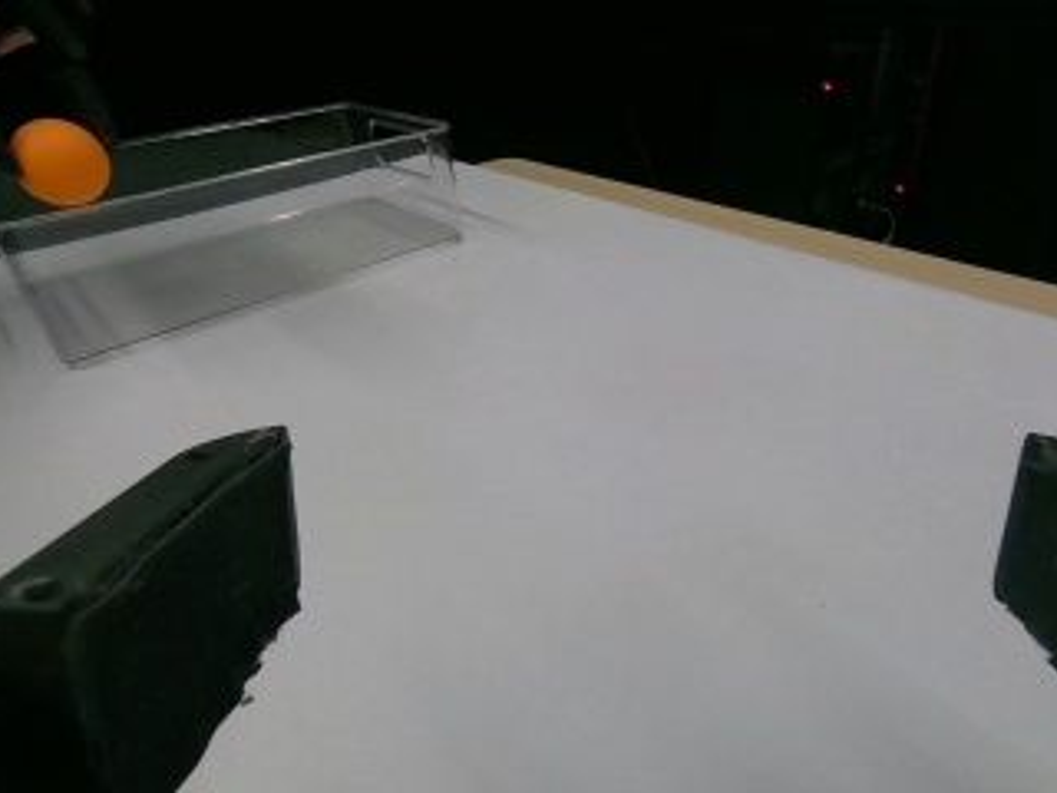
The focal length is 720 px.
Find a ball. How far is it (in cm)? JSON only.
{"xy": [61, 160], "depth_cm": 34.3}
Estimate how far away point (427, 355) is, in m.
0.370
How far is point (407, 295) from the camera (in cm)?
43.5
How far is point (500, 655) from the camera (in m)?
0.209
